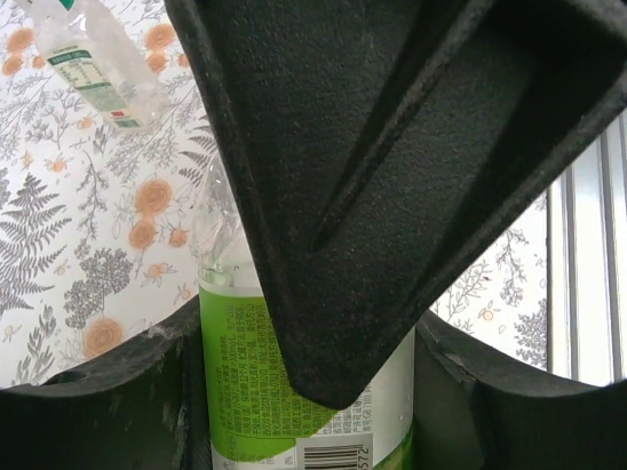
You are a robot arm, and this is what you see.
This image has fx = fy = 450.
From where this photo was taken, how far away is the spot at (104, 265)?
around 43.6 centimeters
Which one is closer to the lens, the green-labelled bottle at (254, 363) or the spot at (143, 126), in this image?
the green-labelled bottle at (254, 363)
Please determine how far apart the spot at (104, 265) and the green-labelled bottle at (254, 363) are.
around 39.4 centimeters
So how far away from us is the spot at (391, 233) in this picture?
around 7.4 centimeters
